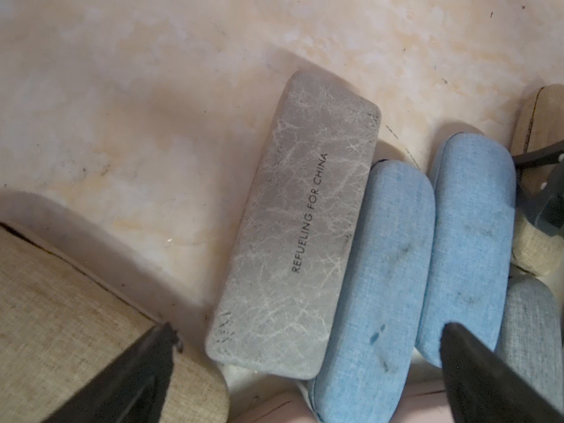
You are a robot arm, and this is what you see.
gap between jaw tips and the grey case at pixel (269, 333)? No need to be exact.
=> 7 centimetres
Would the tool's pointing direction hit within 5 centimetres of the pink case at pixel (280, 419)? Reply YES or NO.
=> NO
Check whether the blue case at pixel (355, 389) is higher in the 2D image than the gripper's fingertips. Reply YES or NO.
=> NO
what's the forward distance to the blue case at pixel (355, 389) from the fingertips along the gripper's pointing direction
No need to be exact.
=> 4 centimetres
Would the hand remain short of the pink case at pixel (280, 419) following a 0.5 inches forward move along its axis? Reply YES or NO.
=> YES
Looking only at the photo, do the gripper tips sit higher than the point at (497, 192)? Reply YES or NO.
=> NO
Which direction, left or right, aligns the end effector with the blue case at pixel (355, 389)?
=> right
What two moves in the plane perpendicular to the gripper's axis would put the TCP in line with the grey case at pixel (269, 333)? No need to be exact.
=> left 2 centimetres, down 5 centimetres
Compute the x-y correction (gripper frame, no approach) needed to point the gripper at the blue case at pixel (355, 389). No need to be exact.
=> right 3 centimetres, down 9 centimetres
